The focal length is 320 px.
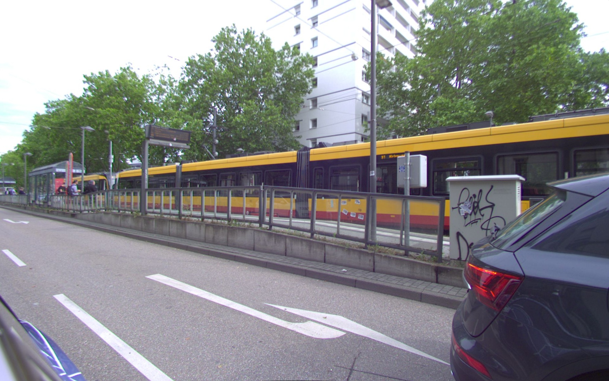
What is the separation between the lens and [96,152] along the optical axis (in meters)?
51.0

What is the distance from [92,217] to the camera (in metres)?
14.5

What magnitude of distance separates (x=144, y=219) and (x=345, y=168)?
7.56m

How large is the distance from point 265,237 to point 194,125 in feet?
99.8

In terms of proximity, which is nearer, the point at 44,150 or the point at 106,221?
the point at 106,221

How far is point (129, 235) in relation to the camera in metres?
10.4

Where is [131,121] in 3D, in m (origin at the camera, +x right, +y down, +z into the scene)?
(-21.76, -8.61, 41.01)

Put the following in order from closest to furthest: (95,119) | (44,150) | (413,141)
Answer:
(413,141) → (95,119) → (44,150)

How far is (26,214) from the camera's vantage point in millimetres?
22692

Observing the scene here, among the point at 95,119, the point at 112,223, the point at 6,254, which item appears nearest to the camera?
the point at 6,254

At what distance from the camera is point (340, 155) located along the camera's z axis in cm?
1271

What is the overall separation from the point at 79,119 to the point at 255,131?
25804 millimetres

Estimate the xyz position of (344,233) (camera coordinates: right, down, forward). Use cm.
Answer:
(84, 81, 595)

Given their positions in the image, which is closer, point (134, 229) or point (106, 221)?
point (134, 229)

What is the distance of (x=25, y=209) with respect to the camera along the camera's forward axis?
2553 centimetres

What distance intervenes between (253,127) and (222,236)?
2944 cm

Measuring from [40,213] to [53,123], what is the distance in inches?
1326

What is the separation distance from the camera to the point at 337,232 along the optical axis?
6720 mm

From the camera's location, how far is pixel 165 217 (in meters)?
10.3

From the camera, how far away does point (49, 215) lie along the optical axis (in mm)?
20084

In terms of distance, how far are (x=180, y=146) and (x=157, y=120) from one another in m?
31.7

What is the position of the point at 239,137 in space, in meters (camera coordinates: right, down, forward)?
(-7.35, -6.23, 38.74)

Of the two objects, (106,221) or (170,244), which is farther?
(106,221)
